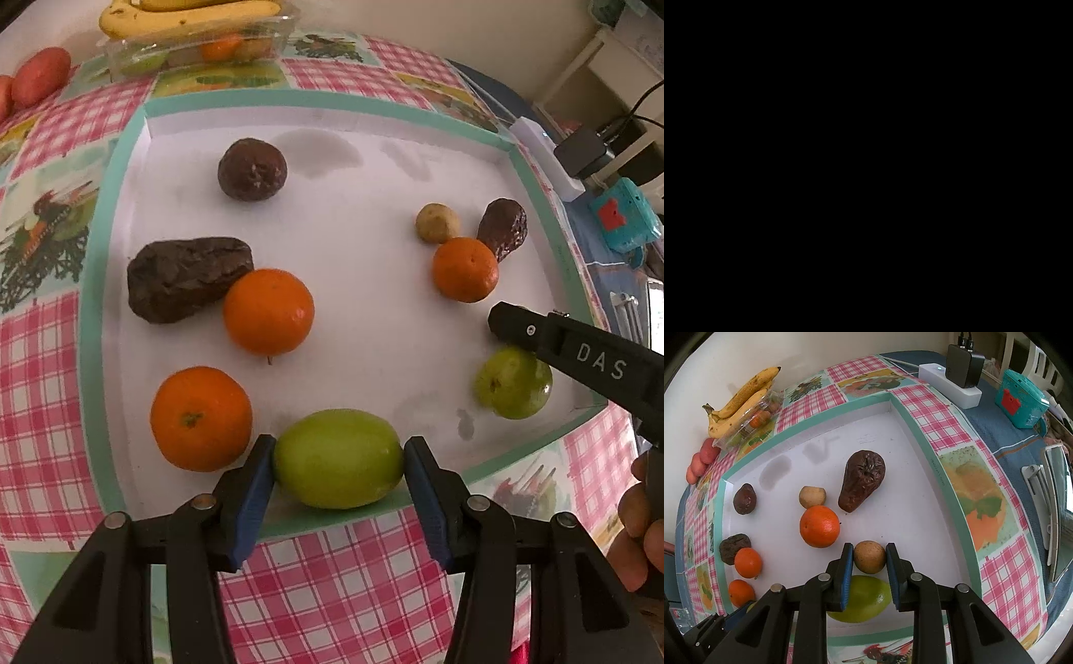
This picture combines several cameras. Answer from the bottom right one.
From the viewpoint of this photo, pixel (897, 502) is 0.138 metres away.
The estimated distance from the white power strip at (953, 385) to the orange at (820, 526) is 0.252 metres.
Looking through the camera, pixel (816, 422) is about 0.165 metres away.
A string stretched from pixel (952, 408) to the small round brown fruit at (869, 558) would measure 0.211 metres.
